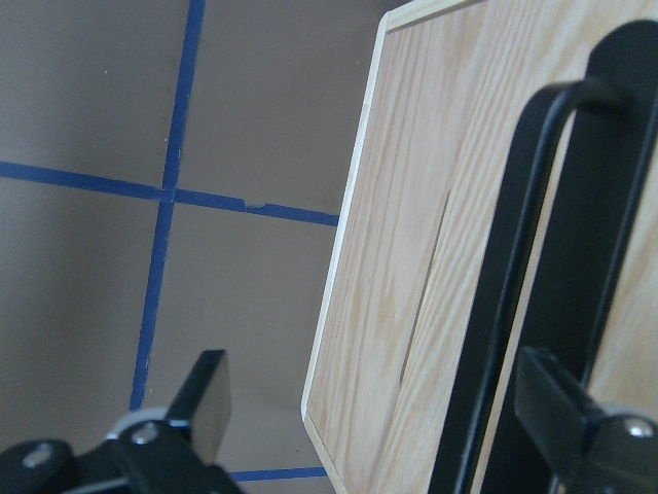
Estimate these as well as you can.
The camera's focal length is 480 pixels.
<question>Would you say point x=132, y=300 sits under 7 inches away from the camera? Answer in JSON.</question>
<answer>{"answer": false}</answer>
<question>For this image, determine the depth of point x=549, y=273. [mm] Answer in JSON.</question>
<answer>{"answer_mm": 149}</answer>
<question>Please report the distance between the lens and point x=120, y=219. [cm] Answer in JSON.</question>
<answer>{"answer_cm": 33}</answer>
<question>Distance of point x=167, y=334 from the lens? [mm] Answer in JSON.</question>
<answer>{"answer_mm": 366}</answer>
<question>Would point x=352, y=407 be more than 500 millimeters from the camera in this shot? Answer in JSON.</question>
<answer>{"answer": false}</answer>
